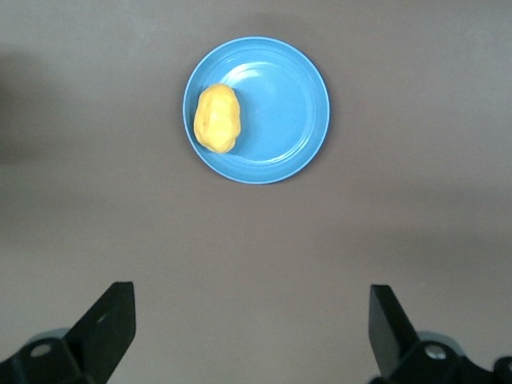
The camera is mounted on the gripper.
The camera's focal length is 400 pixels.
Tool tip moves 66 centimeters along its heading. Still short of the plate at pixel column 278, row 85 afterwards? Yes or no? no
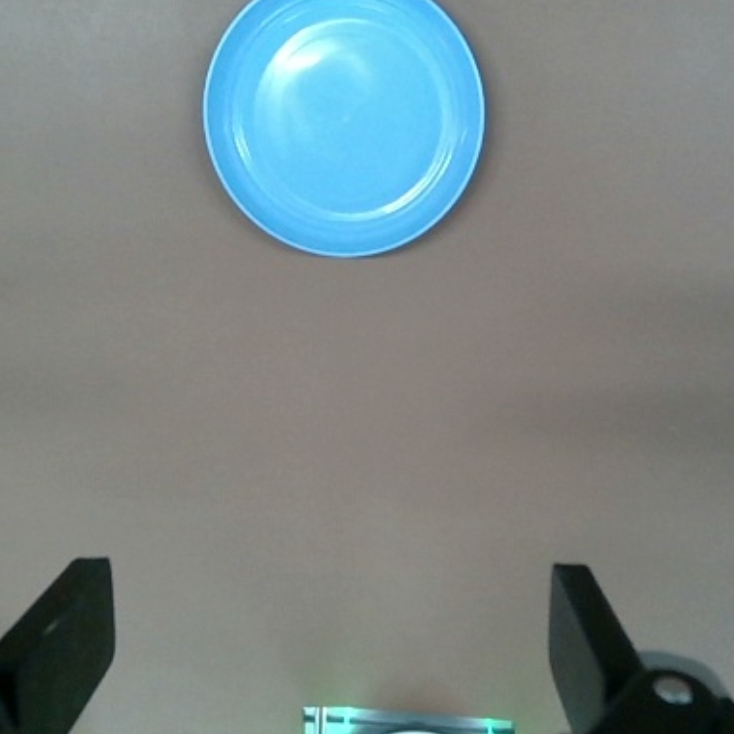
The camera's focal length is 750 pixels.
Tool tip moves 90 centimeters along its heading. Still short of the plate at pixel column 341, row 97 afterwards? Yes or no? no
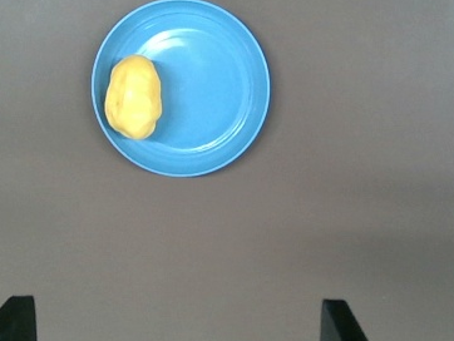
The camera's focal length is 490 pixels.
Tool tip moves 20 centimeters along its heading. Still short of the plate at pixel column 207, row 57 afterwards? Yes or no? yes
